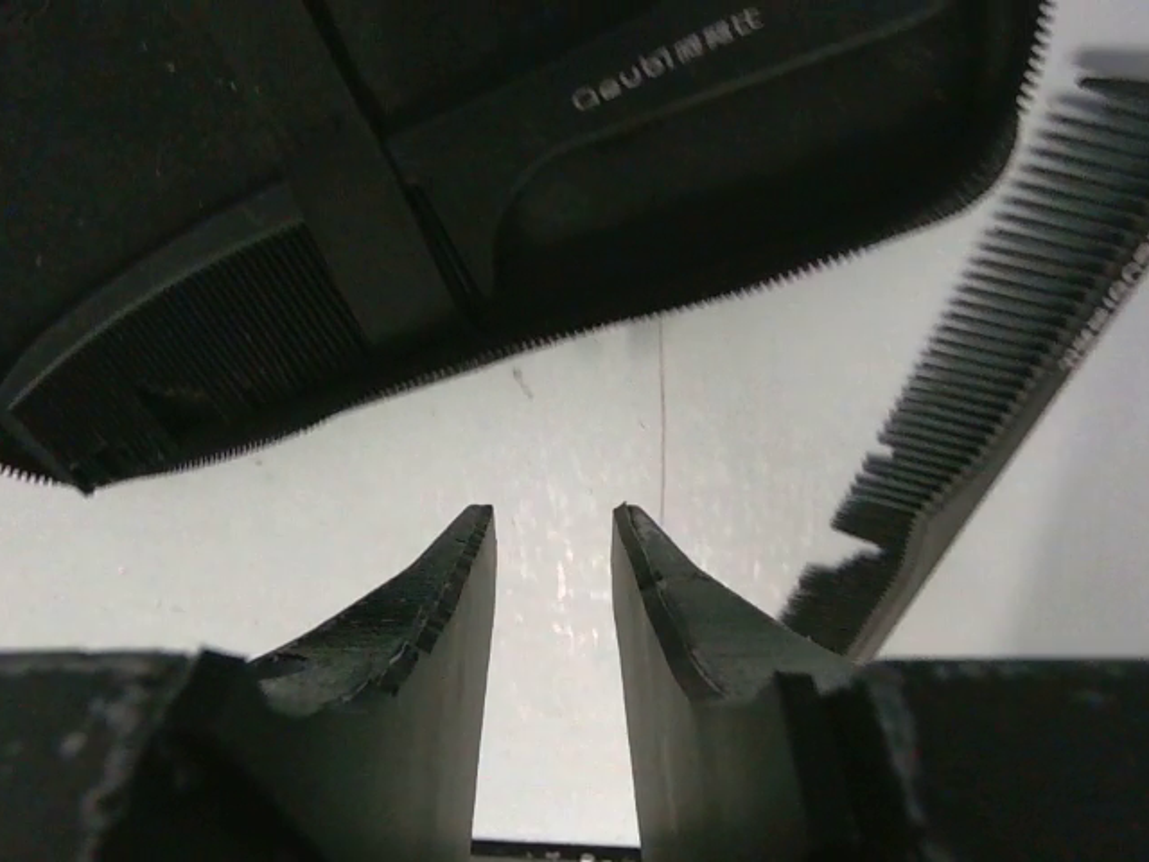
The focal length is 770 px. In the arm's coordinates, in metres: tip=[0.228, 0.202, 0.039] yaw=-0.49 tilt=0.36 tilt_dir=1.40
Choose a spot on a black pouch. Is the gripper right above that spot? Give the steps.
Black pouch: at (176, 219)
Going straight down, the gripper lands at: (568, 443)
Offset right in the picture ≈ -0.073 m
Offset up in the picture ≈ 0.053 m
Picture right, in the arm's axes = (cos(yaw), sin(yaw)) = (cos(-0.49), sin(-0.49)) = (0.882, -0.471)
Picture up, in the arm's axes = (-sin(yaw), cos(yaw)) = (0.471, 0.882)
Move = offset right * picture right + offset up * picture up = -0.073 * (0.882, -0.471) + 0.053 * (0.471, 0.882) = (-0.039, 0.081) m
Goal = tip + move = (0.228, 0.202) + (-0.039, 0.081) = (0.189, 0.283) m
Distance to move = sqrt((-0.039)^2 + 0.081^2) = 0.090 m
Lined up (within 0.02 m)? 0.090 >= 0.02, so no
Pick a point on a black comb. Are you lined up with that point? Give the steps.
Black comb: at (1133, 142)
Going straight down, the gripper lands at: (568, 443)
Offset right in the picture ≈ 0.096 m
Offset up in the picture ≈ 0.067 m
Picture right, in the arm's axes = (cos(yaw), sin(yaw)) = (cos(-0.49), sin(-0.49)) = (0.882, -0.471)
Picture up, in the arm's axes = (-sin(yaw), cos(yaw)) = (0.471, 0.882)
Move = offset right * picture right + offset up * picture up = 0.096 * (0.882, -0.471) + 0.067 * (0.471, 0.882) = (0.116, 0.014) m
Goal = tip + move = (0.228, 0.202) + (0.116, 0.014) = (0.344, 0.216) m
Distance to move = sqrt(0.116^2 + 0.014^2) = 0.117 m
Lined up (within 0.02 m)? 0.117 >= 0.02, so no
